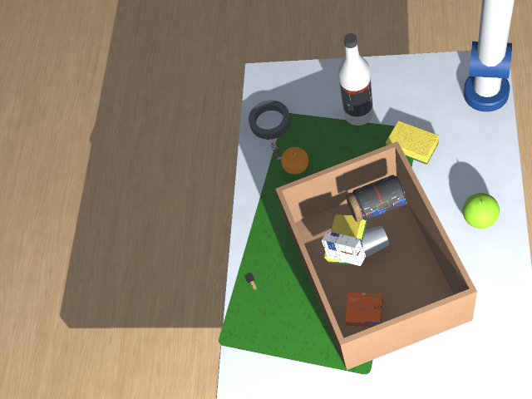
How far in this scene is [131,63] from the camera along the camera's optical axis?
328.6 cm

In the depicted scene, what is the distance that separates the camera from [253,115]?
213.9 cm

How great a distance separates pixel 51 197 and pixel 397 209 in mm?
1549

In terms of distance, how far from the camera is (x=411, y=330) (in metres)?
1.72

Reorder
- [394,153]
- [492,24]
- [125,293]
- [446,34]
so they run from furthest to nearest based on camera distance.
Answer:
[446,34] → [125,293] → [394,153] → [492,24]

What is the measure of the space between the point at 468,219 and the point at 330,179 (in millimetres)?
331

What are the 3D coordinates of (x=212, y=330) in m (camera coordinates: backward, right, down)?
(-2.678, -0.176, 0.431)

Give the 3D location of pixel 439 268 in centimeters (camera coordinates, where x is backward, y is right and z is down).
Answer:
(-187.4, 39.9, 16.0)

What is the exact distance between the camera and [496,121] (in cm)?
203.9

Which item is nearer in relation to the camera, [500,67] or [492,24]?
[492,24]

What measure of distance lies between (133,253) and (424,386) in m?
1.39

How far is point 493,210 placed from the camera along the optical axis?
72.90 inches

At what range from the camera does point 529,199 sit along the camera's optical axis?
271.9cm

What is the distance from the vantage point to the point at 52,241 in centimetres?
294.3

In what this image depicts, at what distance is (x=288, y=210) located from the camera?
1820 mm

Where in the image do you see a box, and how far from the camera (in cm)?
(363, 309), 182.9 cm

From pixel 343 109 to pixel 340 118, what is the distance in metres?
0.04

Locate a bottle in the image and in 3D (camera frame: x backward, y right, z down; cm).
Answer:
(355, 84), at (-194.7, 21.4, -27.6)

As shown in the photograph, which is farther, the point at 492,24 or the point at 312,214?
the point at 312,214
